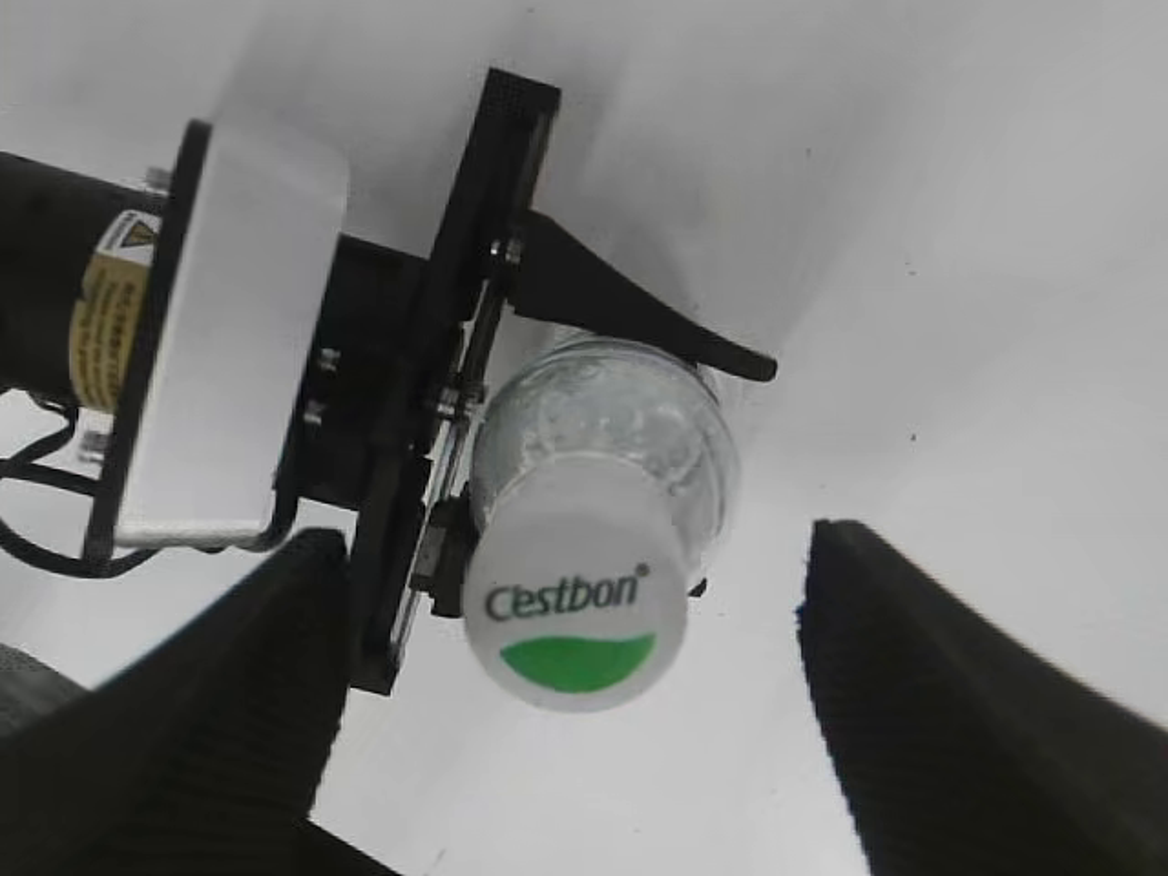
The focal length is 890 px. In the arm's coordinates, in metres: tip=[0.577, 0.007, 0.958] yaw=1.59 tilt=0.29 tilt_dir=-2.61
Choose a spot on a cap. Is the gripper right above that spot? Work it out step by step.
Cap: at (575, 617)
Spot straight below the gripper: (579, 592)
Error right in the image ≈ 0.000 m
Error up in the image ≈ -0.003 m
Image right, in the arm's axes = (cos(yaw), sin(yaw)) = (cos(1.59), sin(1.59)) = (-0.019, 1.000)
Image up, in the arm's axes = (-sin(yaw), cos(yaw)) = (-1.000, -0.019)
Move = error right × image right + error up × image up = 0.000 × (-0.019, 1.000) + (-0.003) × (-1.000, -0.019) = (0.003, 0.000) m
Goal = tip + move = (0.577, 0.007) + (0.003, 0.000) = (0.580, 0.007) m
Distance to move = √(0.003² + 0.000²) = 0.003 m
Lined up (within 0.02 m)? 0.003 < 0.02, so yes
